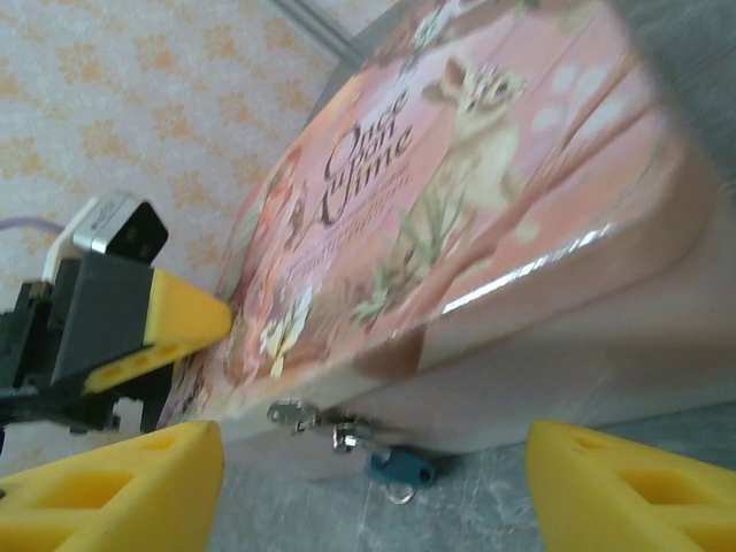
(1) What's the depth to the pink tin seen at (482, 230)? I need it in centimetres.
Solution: 9.6
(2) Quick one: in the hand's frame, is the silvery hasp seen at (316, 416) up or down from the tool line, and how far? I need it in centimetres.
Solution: down: 3.1
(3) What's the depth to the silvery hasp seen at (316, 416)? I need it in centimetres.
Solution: 14.2
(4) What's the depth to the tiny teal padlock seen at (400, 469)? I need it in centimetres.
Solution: 17.4
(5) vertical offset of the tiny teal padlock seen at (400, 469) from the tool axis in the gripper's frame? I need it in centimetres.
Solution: down: 7.3
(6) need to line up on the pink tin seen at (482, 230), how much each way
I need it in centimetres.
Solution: right: 2.3, up: 3.8
